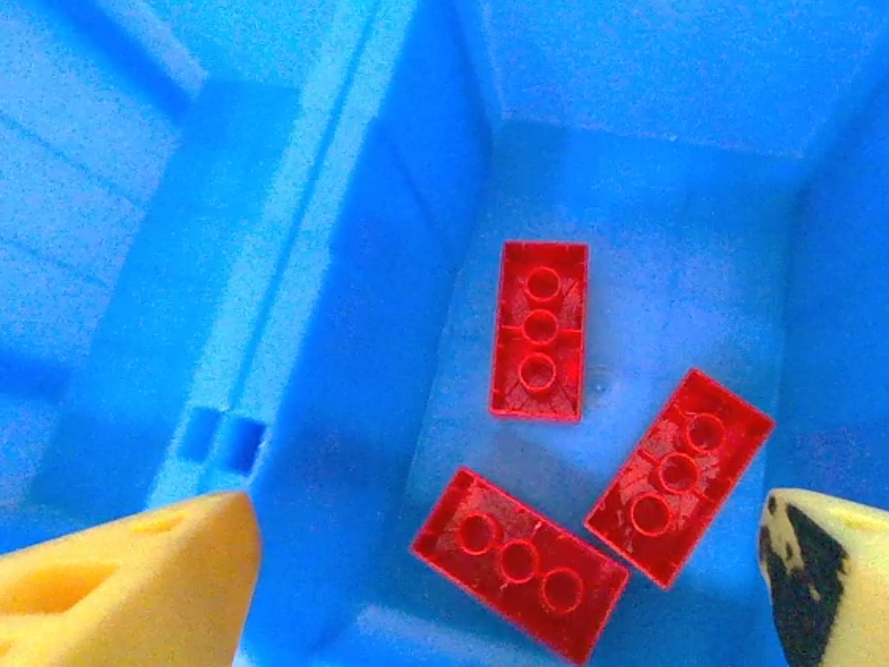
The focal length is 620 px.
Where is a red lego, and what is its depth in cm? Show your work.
Location: (513, 560)
Endpoints: (432, 511), (605, 619)
Size in pixels = sqrt((605 - 432)**2 + (619 - 511)**2) = 204 px
Real size ~ 6.4 cm
Distance from the camera = focal length * real size / size in pixels = 620 * 6.4 / 204 = 19.5 cm
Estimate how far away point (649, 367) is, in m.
0.234
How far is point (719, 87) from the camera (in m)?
0.220
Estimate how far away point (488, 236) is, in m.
0.258
